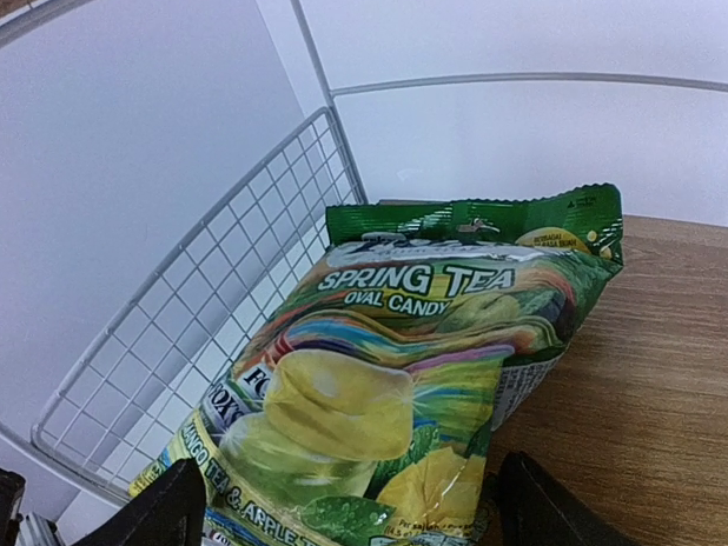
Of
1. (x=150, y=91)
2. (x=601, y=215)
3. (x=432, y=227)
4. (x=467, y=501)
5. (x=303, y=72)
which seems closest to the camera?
(x=467, y=501)

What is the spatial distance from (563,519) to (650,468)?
57mm

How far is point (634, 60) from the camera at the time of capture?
0.312 metres

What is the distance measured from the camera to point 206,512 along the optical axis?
9.0 centimetres

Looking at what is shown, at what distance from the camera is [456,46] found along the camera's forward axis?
428 millimetres

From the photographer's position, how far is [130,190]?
45.4cm

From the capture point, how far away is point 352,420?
94 millimetres

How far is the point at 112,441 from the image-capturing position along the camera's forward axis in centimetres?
46.7

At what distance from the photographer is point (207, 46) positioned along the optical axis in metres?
0.491

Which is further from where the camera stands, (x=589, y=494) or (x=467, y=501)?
(x=589, y=494)

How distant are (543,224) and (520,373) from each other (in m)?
0.076

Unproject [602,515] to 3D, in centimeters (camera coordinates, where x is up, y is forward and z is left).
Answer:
(-6.9, 8.8, -6.9)

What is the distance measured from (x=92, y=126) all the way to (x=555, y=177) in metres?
0.580

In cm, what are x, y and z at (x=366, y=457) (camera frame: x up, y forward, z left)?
(-4.2, 8.6, -0.1)

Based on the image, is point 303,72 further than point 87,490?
Yes

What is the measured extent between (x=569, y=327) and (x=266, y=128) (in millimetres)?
613

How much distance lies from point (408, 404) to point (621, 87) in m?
0.431

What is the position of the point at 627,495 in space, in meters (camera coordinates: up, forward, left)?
(-0.065, 0.089, -0.077)

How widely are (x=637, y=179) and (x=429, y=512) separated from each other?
47.8cm

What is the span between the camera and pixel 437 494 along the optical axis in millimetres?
73

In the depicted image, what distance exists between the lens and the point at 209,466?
97 millimetres

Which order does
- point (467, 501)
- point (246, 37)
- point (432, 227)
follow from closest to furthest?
point (467, 501) < point (432, 227) < point (246, 37)
